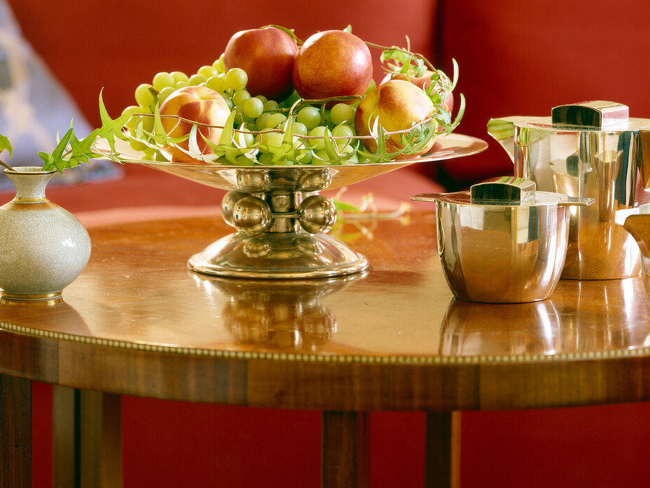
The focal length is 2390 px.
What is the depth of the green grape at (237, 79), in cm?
212.7
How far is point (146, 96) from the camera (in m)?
2.201
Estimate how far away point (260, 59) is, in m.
2.154
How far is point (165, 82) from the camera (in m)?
2.219
